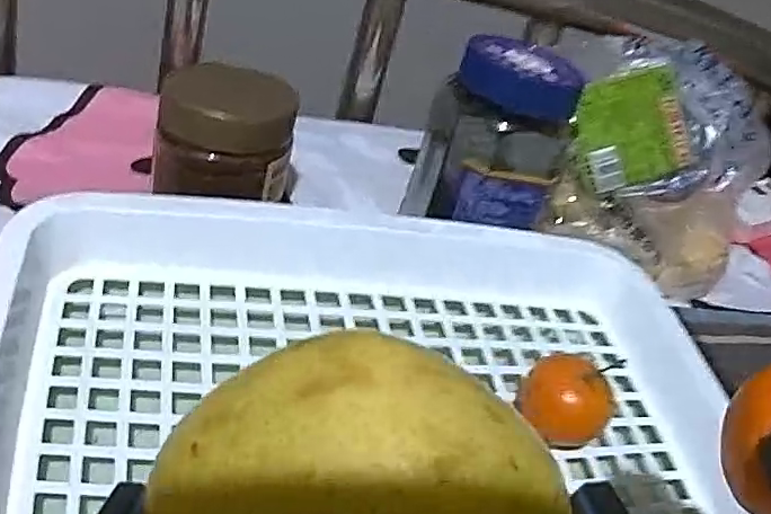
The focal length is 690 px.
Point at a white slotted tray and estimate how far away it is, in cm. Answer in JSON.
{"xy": [117, 309], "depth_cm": 27.9}
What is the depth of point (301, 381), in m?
0.10
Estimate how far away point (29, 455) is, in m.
0.22
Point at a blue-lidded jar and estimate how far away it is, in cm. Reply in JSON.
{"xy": [498, 121], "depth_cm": 31.6}
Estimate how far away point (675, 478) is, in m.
0.28
